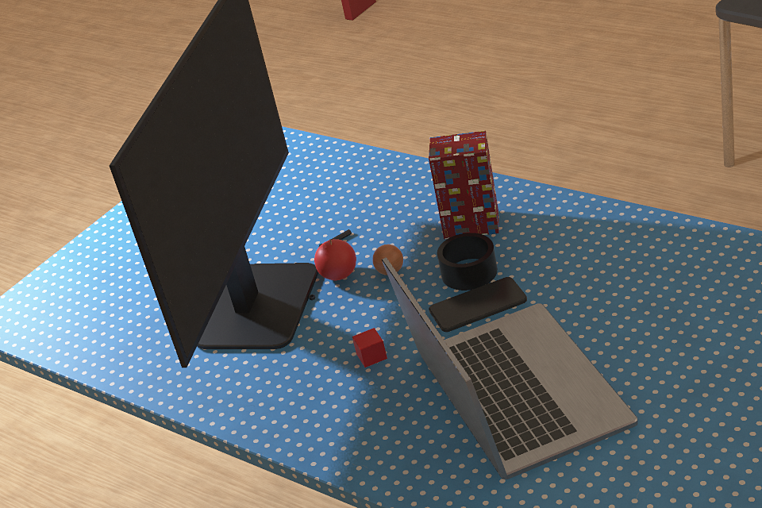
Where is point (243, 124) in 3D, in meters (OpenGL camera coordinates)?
(-0.226, 0.213, -2.160)

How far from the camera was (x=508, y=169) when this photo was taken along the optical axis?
3.640m

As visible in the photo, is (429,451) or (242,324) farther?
(242,324)

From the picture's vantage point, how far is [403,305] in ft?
6.358

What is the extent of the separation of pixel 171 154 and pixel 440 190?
522 millimetres

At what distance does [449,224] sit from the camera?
7.411 ft

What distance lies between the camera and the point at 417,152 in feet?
12.469

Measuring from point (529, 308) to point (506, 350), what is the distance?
0.336 ft

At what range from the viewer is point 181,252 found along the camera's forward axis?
6.287ft

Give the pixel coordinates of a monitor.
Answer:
(212, 194)

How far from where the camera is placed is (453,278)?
7.044 ft

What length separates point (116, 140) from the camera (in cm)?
418.8

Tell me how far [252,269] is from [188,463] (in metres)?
0.791

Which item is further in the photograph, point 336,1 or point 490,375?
point 336,1

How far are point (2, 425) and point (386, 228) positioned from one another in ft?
4.273

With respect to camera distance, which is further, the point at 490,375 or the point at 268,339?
the point at 268,339

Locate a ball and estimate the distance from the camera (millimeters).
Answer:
(391, 255), 2193 millimeters

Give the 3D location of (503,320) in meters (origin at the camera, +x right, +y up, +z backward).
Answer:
(0.192, -0.104, -2.056)

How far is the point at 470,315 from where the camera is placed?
6.846ft
